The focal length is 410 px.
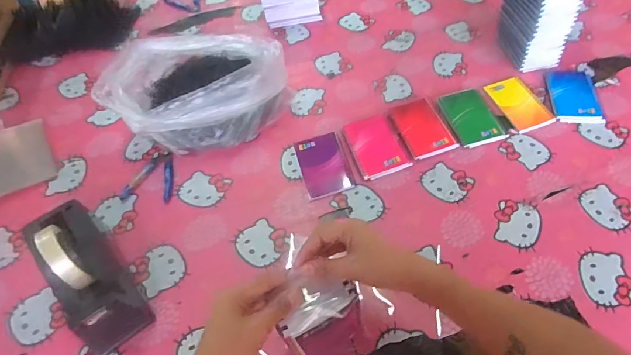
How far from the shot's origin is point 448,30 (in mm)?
942

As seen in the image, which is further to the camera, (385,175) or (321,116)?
(321,116)

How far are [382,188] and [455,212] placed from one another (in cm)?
13.0

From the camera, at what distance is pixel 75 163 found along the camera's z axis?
84.7cm

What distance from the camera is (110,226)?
2.454 ft

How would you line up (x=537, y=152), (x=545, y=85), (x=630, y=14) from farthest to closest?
1. (x=630, y=14)
2. (x=545, y=85)
3. (x=537, y=152)

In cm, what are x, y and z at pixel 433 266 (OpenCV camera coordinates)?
(12.4, 9.3, 42.4)

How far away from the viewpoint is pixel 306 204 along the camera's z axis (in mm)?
713

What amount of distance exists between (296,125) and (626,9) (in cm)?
87.6

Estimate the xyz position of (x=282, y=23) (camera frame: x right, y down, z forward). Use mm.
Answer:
(-80, -388, 1024)

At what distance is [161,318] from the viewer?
0.643m

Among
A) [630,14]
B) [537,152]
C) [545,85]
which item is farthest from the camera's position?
[630,14]

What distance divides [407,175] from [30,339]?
0.607m

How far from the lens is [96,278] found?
0.617 m

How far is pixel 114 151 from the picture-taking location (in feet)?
2.838

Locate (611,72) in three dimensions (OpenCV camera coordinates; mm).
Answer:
(627, -221, 777)

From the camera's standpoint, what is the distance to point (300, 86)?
35.29 inches

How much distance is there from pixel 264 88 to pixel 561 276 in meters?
0.588

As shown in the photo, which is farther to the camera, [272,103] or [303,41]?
[303,41]

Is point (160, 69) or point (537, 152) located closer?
point (537, 152)

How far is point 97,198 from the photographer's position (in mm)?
782

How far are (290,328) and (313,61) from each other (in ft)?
2.111

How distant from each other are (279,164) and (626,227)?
0.595m
